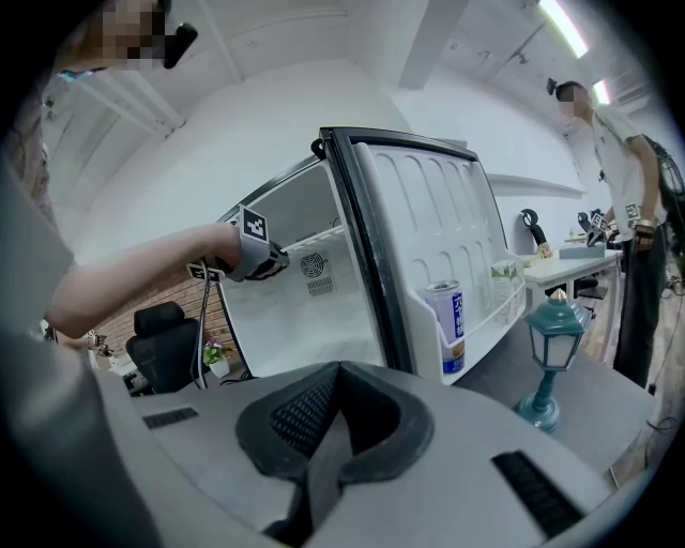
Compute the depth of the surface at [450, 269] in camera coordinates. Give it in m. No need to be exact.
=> 0.25 metres
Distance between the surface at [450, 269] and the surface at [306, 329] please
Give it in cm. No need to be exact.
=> 47 centimetres
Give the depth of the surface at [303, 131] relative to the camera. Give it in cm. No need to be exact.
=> 81 centimetres
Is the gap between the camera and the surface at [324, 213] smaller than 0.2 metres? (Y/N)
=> N
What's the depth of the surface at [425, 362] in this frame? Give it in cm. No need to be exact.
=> 20 centimetres
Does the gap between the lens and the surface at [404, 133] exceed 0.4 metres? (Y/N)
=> N
